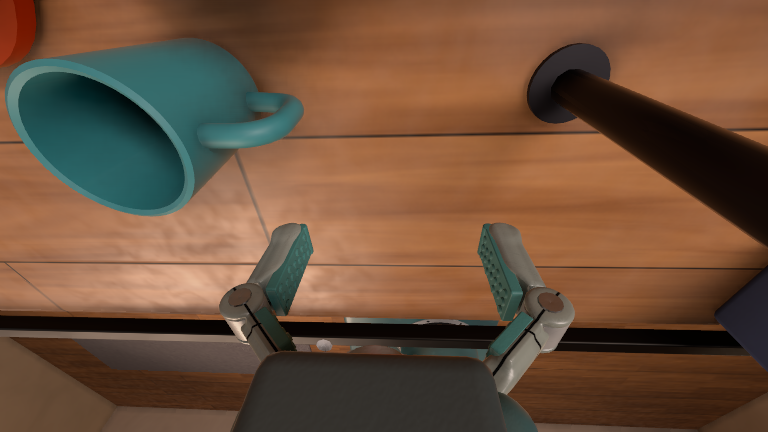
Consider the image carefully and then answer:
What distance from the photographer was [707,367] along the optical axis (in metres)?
2.201

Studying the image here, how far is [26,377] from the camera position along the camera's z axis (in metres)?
2.536

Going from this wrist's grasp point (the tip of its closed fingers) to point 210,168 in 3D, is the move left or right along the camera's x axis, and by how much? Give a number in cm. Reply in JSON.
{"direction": "left", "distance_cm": 8.7}

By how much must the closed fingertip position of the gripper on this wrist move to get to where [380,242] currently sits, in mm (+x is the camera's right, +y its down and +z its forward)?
(-7, 16, 138)

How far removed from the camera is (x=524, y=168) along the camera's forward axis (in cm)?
20.7

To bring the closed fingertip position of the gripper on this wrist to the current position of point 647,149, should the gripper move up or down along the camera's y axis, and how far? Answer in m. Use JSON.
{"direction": "up", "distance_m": 0.033}

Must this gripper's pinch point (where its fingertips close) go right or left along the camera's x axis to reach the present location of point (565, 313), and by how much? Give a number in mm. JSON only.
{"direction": "right", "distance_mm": 46}

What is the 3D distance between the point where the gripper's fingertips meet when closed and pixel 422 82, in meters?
0.107

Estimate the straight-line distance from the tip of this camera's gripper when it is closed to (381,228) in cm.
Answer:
12.8

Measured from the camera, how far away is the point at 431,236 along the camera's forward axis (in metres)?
0.251

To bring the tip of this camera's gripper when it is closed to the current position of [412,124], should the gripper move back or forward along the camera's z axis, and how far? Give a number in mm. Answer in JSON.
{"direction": "forward", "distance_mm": 71}

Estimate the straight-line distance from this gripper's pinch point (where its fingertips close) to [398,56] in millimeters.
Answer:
112

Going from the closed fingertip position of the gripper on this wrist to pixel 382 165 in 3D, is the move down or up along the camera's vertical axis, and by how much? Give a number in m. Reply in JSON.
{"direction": "up", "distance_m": 0.046}

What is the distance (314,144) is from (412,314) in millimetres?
219

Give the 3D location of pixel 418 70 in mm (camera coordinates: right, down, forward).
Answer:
(21, -87, 171)

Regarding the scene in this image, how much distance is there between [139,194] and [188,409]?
442.0 cm

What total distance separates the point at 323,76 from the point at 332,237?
134 mm

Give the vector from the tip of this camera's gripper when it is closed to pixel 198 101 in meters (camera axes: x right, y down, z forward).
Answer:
(-0.087, -0.059, 0.007)

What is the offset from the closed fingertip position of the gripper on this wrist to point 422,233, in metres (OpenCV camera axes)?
(0.030, 0.007, 0.130)

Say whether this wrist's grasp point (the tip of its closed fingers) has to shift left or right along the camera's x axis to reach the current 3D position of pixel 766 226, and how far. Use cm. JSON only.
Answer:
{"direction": "right", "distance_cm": 9.0}
